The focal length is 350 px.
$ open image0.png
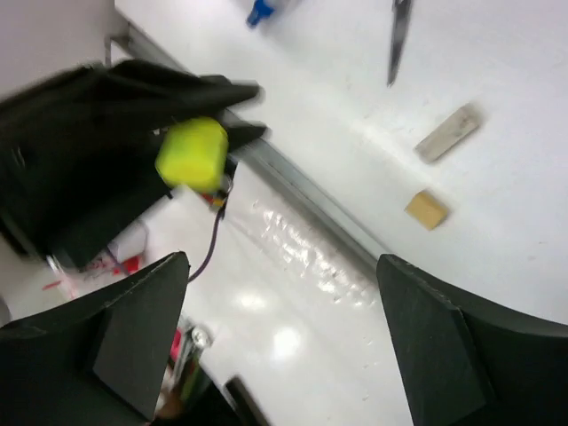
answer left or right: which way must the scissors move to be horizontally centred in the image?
Left
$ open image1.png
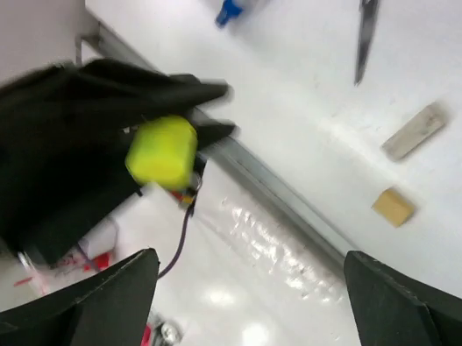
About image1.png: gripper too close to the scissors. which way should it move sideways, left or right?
Left
